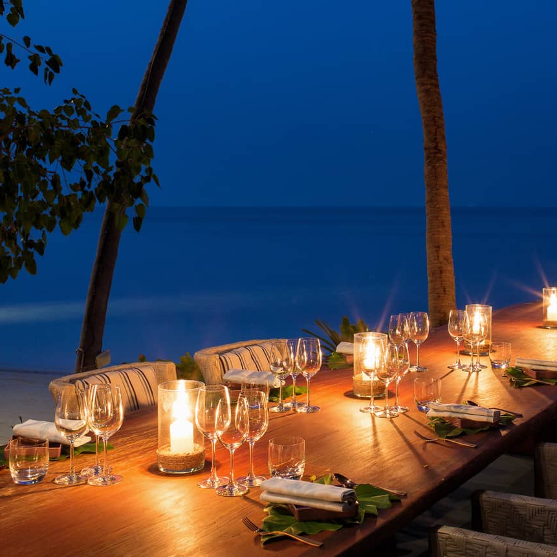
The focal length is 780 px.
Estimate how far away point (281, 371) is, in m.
2.812
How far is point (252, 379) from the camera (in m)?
3.092
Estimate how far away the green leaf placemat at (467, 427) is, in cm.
251.8
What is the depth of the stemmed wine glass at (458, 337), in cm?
341.2
